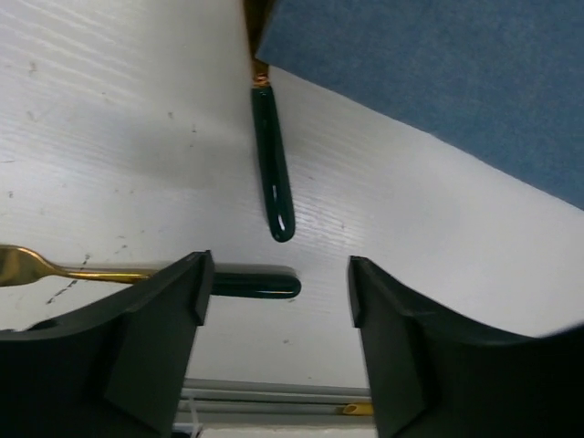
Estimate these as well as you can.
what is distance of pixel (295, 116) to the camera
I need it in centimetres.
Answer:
16.9 centimetres
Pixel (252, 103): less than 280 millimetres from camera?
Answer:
Yep
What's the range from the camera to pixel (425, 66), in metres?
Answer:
0.166 metres
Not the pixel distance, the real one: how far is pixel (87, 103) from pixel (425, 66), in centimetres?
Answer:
14.9 centimetres
